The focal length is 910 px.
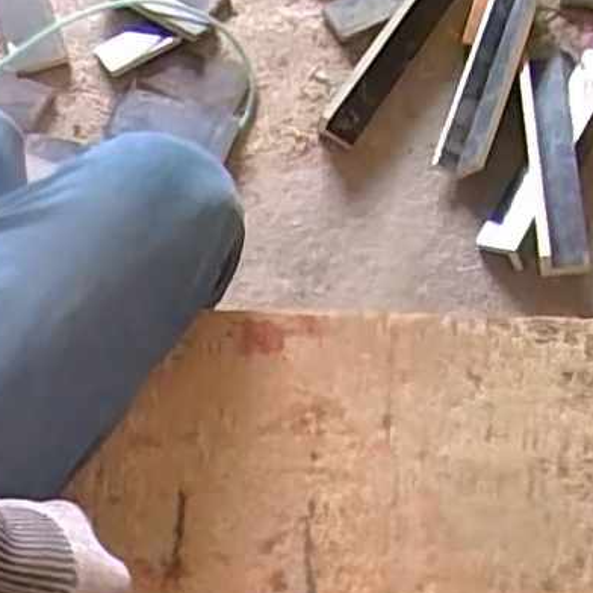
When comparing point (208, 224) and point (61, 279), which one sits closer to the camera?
point (61, 279)

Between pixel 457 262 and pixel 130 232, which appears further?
pixel 457 262

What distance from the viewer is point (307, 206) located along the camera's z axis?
1325 mm

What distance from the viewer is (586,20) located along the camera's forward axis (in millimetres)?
1540

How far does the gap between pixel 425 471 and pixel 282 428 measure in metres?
0.085

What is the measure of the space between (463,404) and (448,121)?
2.989ft

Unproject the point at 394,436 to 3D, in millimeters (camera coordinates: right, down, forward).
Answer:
(56, 80, 527)

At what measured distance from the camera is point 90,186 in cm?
50.3

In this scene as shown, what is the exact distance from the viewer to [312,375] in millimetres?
540

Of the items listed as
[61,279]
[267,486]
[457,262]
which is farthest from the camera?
[457,262]

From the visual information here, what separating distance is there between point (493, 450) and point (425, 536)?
0.064 meters

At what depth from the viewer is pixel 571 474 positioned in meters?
0.526

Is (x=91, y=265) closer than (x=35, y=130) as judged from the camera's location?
Yes

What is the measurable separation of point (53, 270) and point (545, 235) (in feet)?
3.065

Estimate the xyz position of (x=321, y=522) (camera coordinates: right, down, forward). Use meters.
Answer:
(0.014, 0.125, 0.503)

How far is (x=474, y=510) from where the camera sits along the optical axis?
1.688 ft

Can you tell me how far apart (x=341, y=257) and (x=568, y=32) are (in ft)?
1.915

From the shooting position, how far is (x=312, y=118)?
1.385 meters

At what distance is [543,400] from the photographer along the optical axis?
1.781ft

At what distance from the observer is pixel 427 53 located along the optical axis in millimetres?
1427

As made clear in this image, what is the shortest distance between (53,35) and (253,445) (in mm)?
1031

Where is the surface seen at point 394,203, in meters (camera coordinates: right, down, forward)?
(0.142, -0.136, 1.340)

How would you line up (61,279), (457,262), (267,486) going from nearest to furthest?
(61,279) < (267,486) < (457,262)
